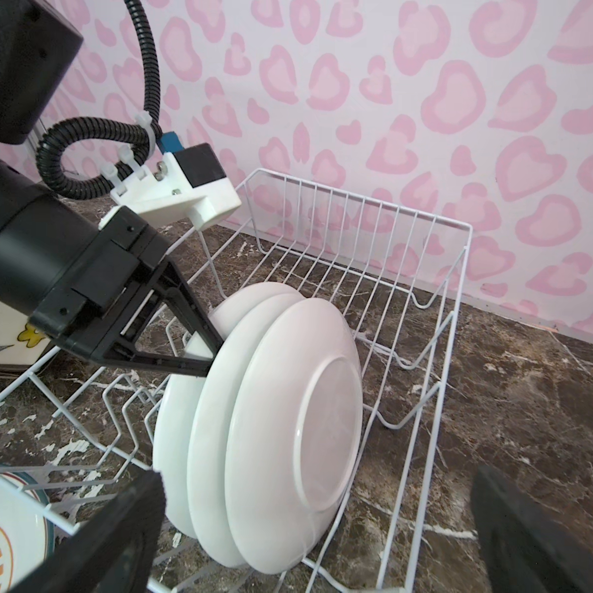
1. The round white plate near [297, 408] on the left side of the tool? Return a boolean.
true
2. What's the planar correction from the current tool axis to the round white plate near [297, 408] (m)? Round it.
left: 0.01 m; down: 0.08 m
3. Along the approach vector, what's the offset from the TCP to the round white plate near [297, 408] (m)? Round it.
0.11 m
